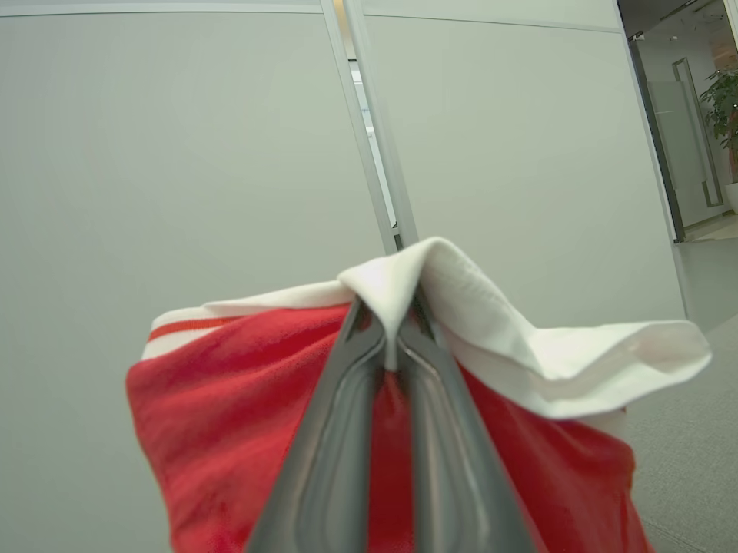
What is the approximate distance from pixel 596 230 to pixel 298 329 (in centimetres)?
119.2

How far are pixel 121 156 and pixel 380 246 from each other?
0.490 m

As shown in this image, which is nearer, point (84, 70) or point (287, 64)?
point (84, 70)

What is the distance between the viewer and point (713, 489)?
404mm

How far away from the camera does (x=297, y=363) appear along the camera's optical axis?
9.2 cm

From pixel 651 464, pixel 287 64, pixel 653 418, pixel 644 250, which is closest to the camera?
pixel 651 464

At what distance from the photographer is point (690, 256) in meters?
3.175

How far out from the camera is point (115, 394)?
0.602m

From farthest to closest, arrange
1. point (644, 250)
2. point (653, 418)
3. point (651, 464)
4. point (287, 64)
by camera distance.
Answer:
point (644, 250), point (287, 64), point (653, 418), point (651, 464)

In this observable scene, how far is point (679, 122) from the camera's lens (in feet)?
13.262

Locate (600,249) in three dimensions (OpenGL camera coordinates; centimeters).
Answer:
(67.1, 7.9, -106.2)

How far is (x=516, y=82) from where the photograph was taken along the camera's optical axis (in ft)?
3.226

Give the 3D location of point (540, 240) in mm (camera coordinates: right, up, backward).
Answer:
(453, 95, -976)

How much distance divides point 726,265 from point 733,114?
2366 mm

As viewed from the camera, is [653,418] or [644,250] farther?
[644,250]

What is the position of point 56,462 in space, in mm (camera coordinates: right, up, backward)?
(-474, -284, -568)

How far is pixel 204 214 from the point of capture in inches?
26.14

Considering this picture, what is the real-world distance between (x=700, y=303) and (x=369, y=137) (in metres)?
2.352

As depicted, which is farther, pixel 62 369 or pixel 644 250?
pixel 644 250

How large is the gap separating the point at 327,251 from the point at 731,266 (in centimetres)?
328.2

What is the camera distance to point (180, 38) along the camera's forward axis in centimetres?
65.4

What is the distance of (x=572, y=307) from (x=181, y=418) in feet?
3.583

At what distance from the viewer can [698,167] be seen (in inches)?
161.90
